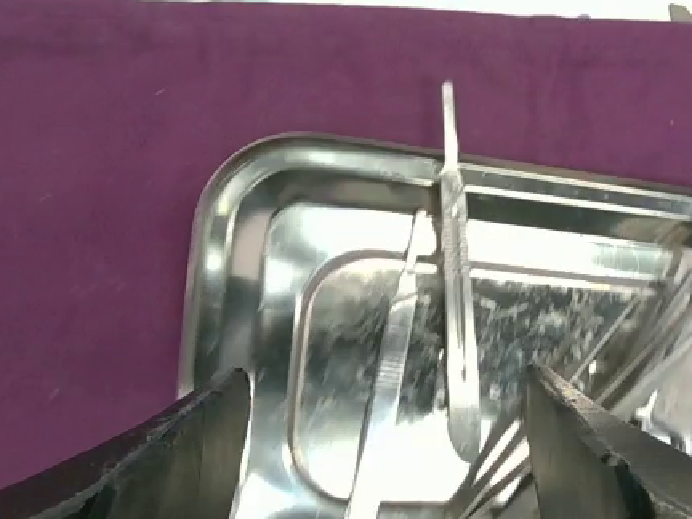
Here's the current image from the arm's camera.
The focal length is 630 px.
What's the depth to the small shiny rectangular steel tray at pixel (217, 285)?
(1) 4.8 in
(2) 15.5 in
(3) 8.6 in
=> 3
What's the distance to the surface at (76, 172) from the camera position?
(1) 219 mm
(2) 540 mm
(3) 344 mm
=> 1
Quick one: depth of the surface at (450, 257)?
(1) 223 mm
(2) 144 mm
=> 1
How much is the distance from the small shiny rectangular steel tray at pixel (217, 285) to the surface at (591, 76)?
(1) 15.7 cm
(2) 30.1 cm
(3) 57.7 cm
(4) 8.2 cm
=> 1
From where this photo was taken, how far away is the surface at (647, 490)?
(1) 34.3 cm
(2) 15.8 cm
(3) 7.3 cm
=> 3
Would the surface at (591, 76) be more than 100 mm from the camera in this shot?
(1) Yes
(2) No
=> 1
